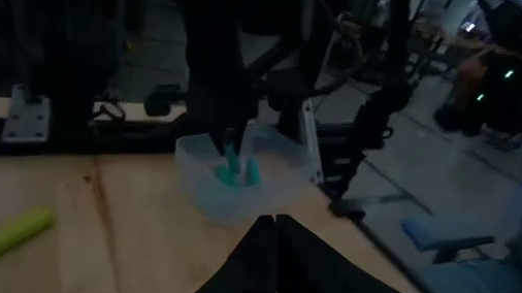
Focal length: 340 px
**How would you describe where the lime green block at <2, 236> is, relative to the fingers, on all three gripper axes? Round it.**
0.24 meters to the left, 0.11 meters down, 0.17 meters forward

